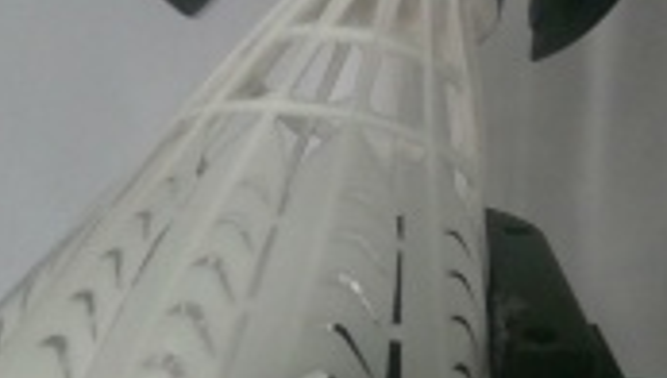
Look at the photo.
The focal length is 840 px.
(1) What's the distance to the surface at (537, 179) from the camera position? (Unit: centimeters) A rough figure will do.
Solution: About 18 cm from the camera.
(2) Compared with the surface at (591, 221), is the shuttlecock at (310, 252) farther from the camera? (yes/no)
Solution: No.
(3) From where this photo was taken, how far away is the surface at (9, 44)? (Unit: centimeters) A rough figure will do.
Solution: It's 19 cm away.
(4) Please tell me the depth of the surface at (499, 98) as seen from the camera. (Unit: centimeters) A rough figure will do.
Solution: Around 18 cm.
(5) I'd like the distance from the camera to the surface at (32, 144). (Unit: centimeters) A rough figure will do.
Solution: 19 cm or so.
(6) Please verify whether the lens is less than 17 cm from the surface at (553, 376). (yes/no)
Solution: Yes.
